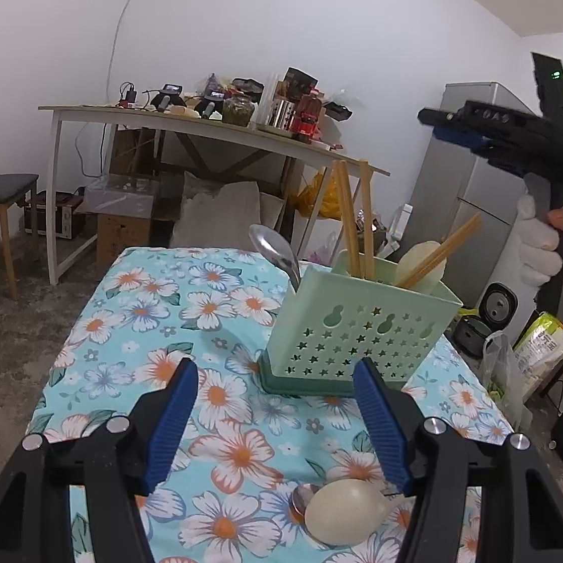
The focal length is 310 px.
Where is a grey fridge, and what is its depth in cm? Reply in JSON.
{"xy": [457, 186], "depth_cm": 167.6}
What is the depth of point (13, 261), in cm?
109.3
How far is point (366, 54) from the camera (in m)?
1.685
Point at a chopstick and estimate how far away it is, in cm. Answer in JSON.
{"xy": [412, 279], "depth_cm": 29.5}
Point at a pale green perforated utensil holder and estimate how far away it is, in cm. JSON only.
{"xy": [340, 317], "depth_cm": 26.4}
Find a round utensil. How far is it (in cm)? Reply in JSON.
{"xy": [267, 240], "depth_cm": 29.1}
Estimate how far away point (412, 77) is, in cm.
176.0
